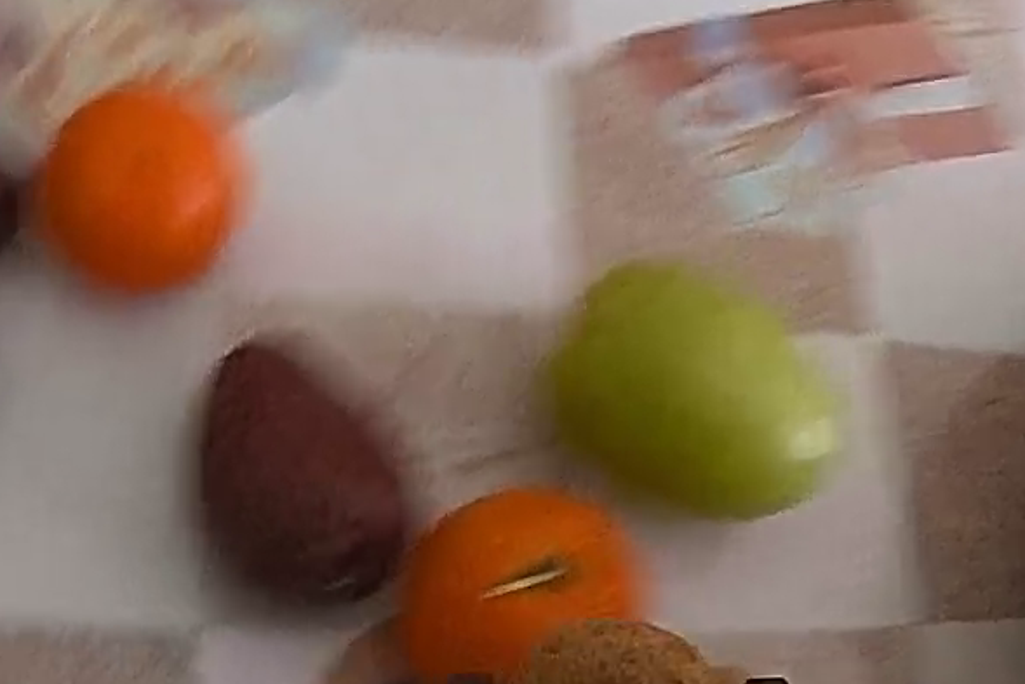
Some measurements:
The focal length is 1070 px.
Which has less clearance from the photo's top edge, the green fruit at (677, 380) or the orange at (147, 174)?
Options: the orange | the green fruit
the orange
In the camera view, does sliding the green fruit at (677, 380) away from the orange at (147, 174) mean moving it left or right?
Options: left | right
right
Suppose the camera were aimed squarely at the orange at (147, 174). Which way, right or left, should it pan to center the green fruit at (677, 380)?
Options: left | right
right
If the photo were flipped upside down, which of the orange at (147, 174) or the green fruit at (677, 380) would end up nearer the top edge?
Options: the green fruit | the orange
the green fruit
